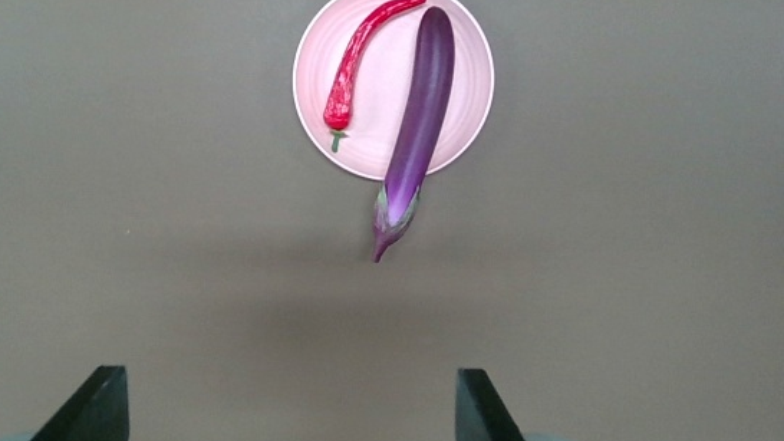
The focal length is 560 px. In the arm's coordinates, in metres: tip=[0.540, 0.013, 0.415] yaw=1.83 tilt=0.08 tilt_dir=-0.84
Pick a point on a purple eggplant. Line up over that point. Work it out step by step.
Purple eggplant: pixel (434, 55)
Spot straight below the gripper: (346, 180)
Error right in the picture ≈ 0.083 m
Error up in the picture ≈ 0.122 m
Picture right, in the arm's axes = (cos(yaw), sin(yaw)) = (cos(1.83), sin(1.83)) = (-0.256, 0.967)
Picture up, in the arm's axes = (-sin(yaw), cos(yaw)) = (-0.967, -0.256)
Move = error right × picture right + error up × picture up = 0.083 × (-0.256, 0.967) + 0.122 × (-0.967, -0.256) = (-0.139, 0.049) m
New position = tip + move = (0.540, 0.013) + (-0.139, 0.049) = (0.401, 0.062) m
Length of the move = √((-0.139)² + 0.049²) = 0.147 m
Lined up to begin with (within 0.02 m)? 0.147 ≥ 0.02, so no
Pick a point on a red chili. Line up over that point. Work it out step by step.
Red chili: pixel (339, 109)
Spot straight below the gripper: (346, 180)
Error right in the picture ≈ -0.006 m
Error up in the picture ≈ 0.073 m
Picture right, in the arm's axes = (cos(yaw), sin(yaw)) = (cos(1.83), sin(1.83)) = (-0.256, 0.967)
Picture up, in the arm's axes = (-sin(yaw), cos(yaw)) = (-0.967, -0.256)
Move = error right × picture right + error up × picture up = -0.006 × (-0.256, 0.967) + 0.073 × (-0.967, -0.256) = (-0.069, -0.024) m
New position = tip + move = (0.540, 0.013) + (-0.069, -0.024) = (0.471, -0.011) m
Length of the move = √((-0.069)² + (-0.024)²) = 0.073 m
Lined up to begin with (within 0.02 m)? 0.073 ≥ 0.02, so no
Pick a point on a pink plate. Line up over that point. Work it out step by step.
Pink plate: pixel (384, 78)
Spot straight below the gripper: (346, 180)
Error right in the picture ≈ 0.039 m
Error up in the picture ≈ 0.104 m
Picture right, in the arm's axes = (cos(yaw), sin(yaw)) = (cos(1.83), sin(1.83)) = (-0.256, 0.967)
Picture up, in the arm's axes = (-sin(yaw), cos(yaw)) = (-0.967, -0.256)
Move = error right × picture right + error up × picture up = 0.039 × (-0.256, 0.967) + 0.104 × (-0.967, -0.256) = (-0.111, 0.011) m
New position = tip + move = (0.540, 0.013) + (-0.111, 0.011) = (0.429, 0.024) m
Length of the move = √((-0.111)² + 0.011²) = 0.112 m
Lined up to begin with (within 0.02 m)? 0.112 ≥ 0.02, so no
